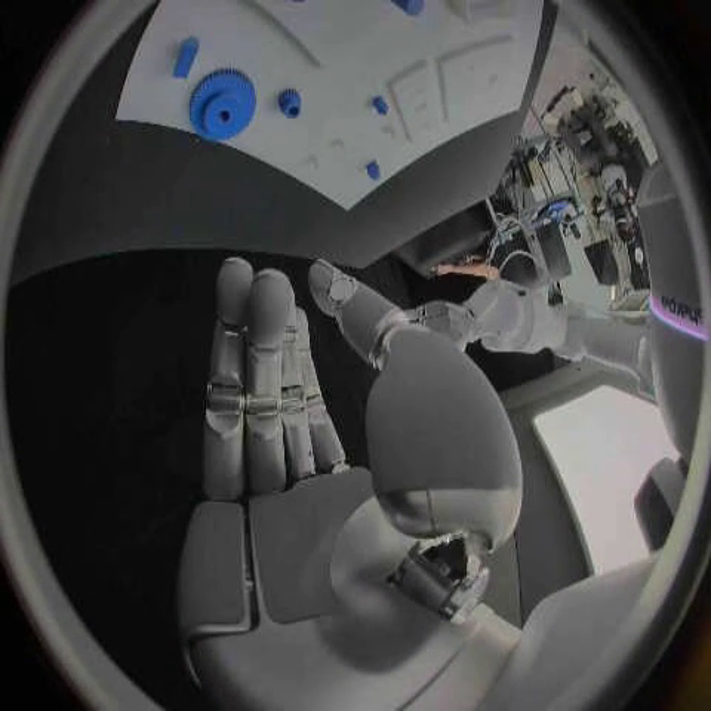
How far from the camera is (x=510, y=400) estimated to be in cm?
177.4

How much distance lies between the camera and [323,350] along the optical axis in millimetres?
979

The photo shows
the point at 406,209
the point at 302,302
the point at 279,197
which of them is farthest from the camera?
the point at 302,302

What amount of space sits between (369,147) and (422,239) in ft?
3.899

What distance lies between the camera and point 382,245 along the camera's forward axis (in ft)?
2.211

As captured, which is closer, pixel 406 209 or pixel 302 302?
pixel 406 209

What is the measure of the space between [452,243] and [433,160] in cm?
106.1

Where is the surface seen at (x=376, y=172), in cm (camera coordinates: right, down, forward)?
(4.2, -23.4, 26.8)

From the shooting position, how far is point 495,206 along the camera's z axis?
111.7 cm

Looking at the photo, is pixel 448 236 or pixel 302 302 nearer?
pixel 302 302

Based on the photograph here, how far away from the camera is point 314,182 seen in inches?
10.47

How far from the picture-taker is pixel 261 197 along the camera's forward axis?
248 millimetres

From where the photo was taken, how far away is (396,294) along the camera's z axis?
208.3cm

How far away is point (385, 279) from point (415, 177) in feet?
5.408

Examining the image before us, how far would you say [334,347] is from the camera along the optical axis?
3.436 feet

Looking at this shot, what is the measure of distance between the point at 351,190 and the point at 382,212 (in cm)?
16.0

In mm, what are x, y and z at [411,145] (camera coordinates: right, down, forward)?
(99, -276, 252)

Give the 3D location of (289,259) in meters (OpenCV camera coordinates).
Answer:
(-0.287, -0.353, 0.867)

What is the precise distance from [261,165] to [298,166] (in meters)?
0.052

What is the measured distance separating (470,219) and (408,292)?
1.480m

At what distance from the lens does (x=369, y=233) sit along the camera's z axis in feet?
1.774

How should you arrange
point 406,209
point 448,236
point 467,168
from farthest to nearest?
1. point 448,236
2. point 406,209
3. point 467,168

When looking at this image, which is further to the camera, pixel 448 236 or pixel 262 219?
pixel 448 236
